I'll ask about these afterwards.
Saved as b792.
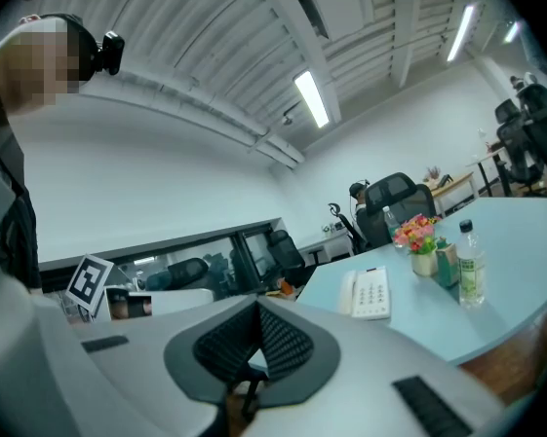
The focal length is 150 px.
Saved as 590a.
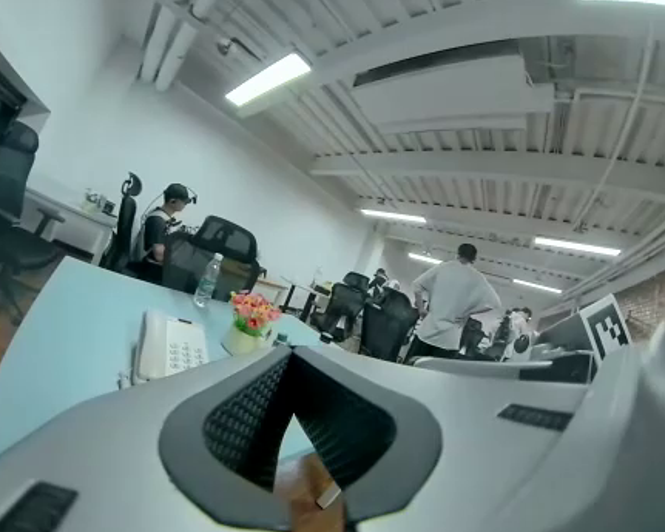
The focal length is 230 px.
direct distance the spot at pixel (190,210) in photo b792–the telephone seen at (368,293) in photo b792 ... 1.65 meters
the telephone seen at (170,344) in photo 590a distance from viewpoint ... 0.44 meters
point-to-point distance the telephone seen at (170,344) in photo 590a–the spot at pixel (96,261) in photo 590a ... 1.74 meters
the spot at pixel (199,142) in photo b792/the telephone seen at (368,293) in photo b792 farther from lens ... the spot at pixel (199,142) in photo b792
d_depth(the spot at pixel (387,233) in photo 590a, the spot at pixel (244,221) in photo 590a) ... 1.89 meters
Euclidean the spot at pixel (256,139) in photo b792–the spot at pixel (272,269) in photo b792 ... 2.16 meters
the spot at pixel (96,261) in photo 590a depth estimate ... 1.31 meters
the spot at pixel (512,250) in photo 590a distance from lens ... 4.58 meters
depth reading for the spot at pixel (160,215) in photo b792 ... 1.18 meters
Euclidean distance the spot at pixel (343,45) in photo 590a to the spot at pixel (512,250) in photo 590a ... 5.12 meters
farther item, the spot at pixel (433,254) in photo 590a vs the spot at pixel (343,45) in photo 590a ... the spot at pixel (433,254) in photo 590a
